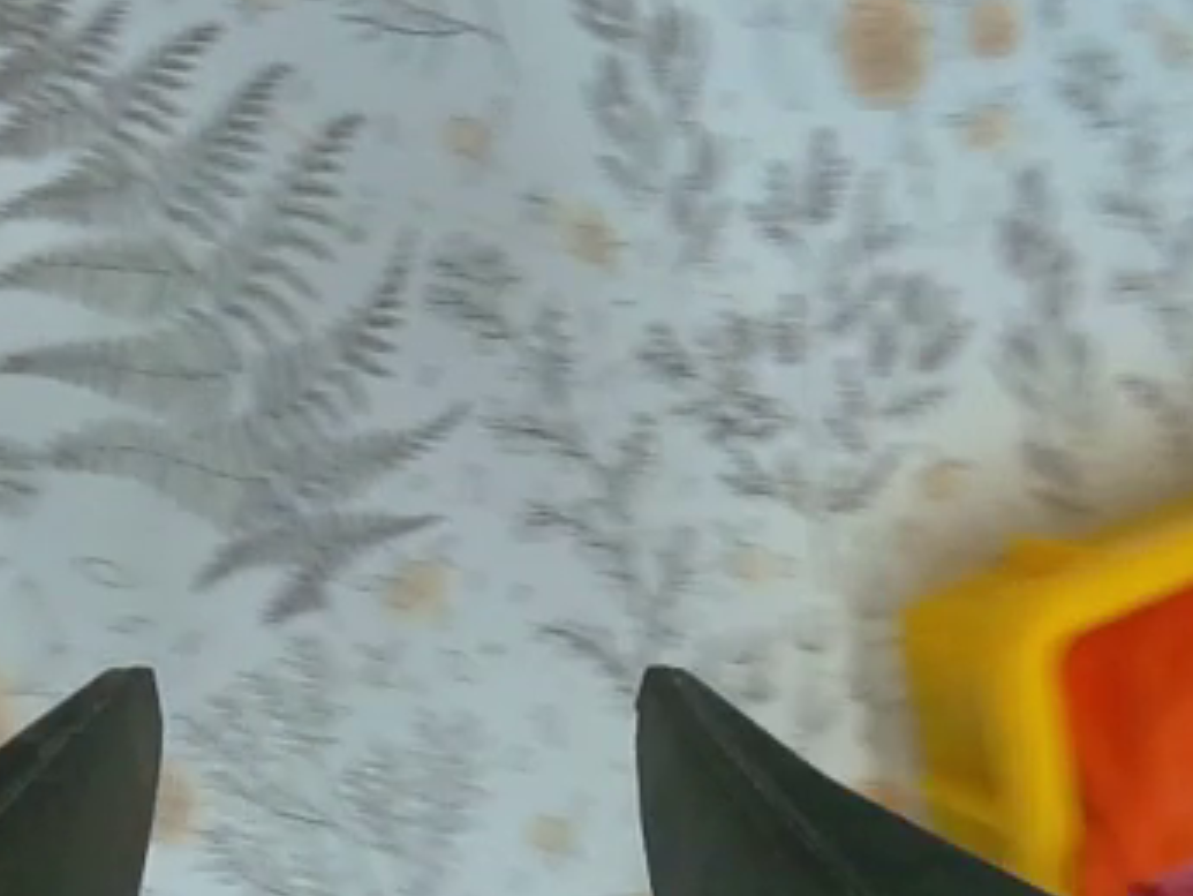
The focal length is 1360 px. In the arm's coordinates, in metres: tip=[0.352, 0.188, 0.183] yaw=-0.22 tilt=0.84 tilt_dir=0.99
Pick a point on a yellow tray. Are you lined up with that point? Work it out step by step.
Yellow tray: at (987, 634)
Where the gripper would land if lowered vertically: (131, 541)
Error right in the image ≈ 0.202 m
Error up in the image ≈ -0.025 m
Image right, in the arm's axes = (cos(yaw), sin(yaw)) = (cos(-0.22), sin(-0.22)) = (0.976, -0.218)
Image up, in the arm's axes = (-sin(yaw), cos(yaw)) = (0.218, 0.976)
Move = error right × image right + error up × image up = 0.202 × (0.976, -0.218) + (-0.025) × (0.218, 0.976) = (0.192, -0.068) m
Goal = tip + move = (0.352, 0.188) + (0.192, -0.068) = (0.544, 0.120) m
Distance to move = √(0.192² + (-0.068)²) = 0.204 m
Lined up (within 0.02 m)? 0.204 ≥ 0.02, so no
